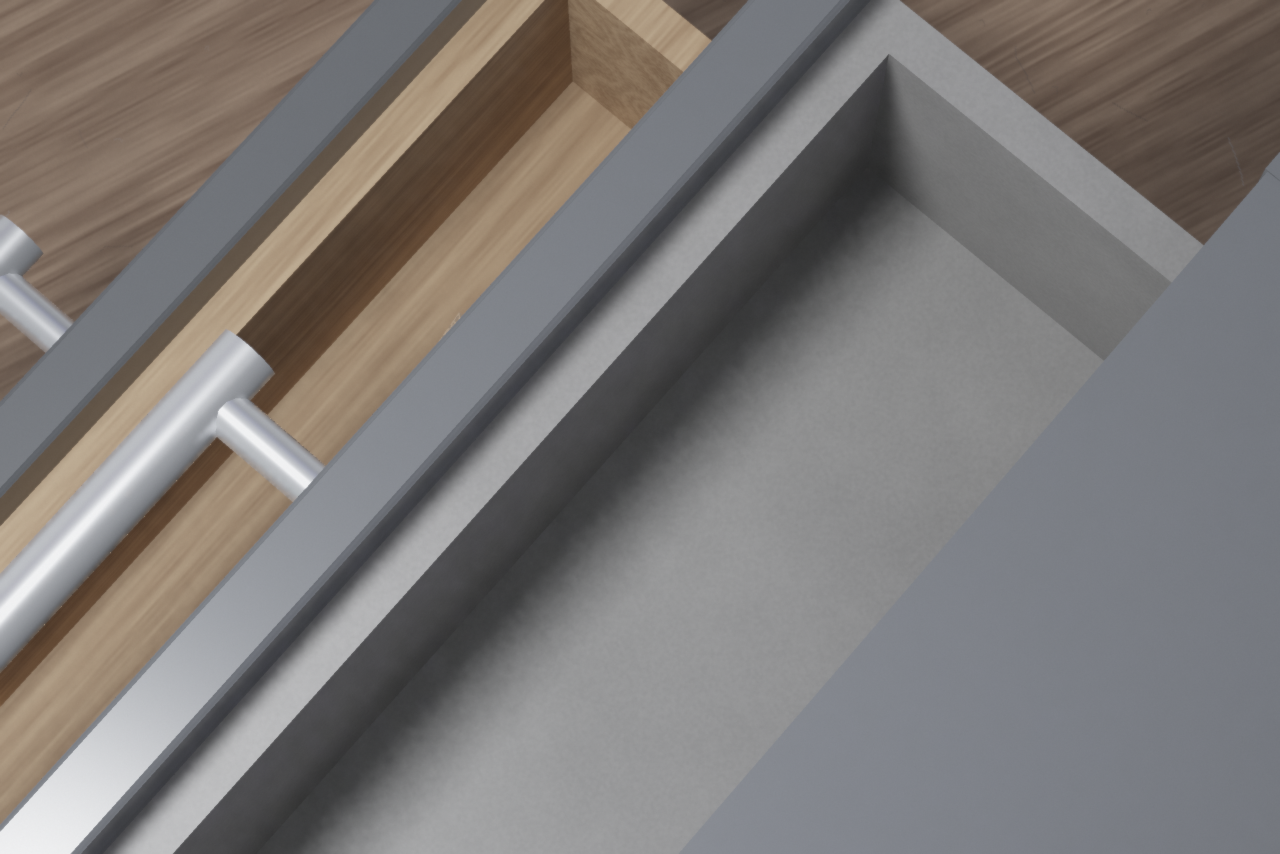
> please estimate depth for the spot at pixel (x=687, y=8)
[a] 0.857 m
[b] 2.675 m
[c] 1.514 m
a
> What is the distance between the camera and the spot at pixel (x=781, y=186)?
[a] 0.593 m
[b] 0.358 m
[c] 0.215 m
a
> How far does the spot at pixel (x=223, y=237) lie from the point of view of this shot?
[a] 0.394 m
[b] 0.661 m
b
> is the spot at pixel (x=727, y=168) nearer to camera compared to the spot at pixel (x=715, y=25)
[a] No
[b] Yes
b
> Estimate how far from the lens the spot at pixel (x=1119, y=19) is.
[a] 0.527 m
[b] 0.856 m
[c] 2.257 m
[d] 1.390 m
b
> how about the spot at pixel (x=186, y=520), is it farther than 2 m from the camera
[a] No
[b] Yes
a
